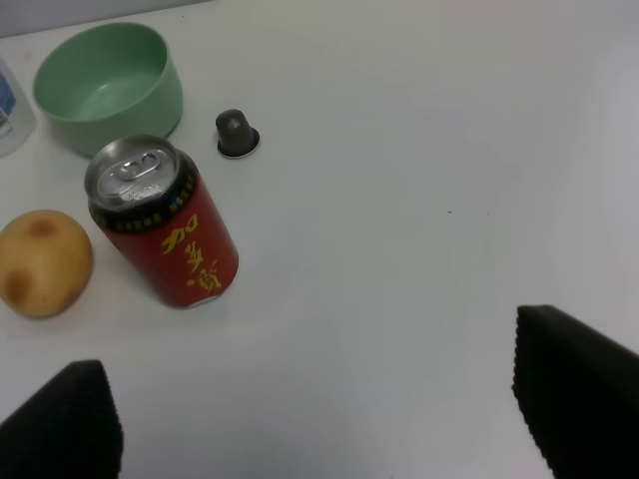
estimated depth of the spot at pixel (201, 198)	14.0 inches
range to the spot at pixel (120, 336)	16.2 inches
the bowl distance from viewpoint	22.1 inches
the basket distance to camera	can't see any basket
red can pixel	(168, 225)
